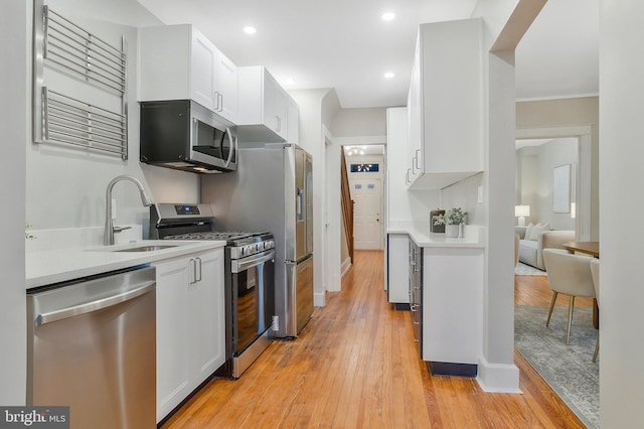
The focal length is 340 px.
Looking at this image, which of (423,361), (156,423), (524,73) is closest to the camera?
(156,423)

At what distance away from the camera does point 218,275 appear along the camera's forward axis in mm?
2266

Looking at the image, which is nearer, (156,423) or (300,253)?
(156,423)

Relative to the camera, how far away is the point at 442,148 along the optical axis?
2443 mm

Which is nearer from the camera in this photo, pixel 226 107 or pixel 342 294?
pixel 226 107

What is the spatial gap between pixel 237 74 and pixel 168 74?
872 mm

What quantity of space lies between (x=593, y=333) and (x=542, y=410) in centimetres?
165

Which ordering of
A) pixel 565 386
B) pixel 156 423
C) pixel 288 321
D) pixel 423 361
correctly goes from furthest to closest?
pixel 288 321 > pixel 423 361 > pixel 565 386 > pixel 156 423

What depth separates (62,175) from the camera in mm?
1902

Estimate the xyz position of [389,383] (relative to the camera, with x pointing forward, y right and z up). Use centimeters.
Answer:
(225, 44, -110)

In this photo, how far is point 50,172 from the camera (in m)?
1.83

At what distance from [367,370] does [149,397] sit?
144cm

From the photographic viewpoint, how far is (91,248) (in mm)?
1960

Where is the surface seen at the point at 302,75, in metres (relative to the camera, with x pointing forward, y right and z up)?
(3.94, -0.23, 1.60)

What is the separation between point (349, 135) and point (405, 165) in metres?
1.16

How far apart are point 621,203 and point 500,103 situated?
1.41 m

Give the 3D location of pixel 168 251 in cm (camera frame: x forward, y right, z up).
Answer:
(174, -78, -19)

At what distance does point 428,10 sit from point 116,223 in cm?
277

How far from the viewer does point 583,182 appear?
494 centimetres

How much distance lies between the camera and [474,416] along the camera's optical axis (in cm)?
188

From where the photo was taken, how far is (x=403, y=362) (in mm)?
2574

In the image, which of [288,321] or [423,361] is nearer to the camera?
[423,361]

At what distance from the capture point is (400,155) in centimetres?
439
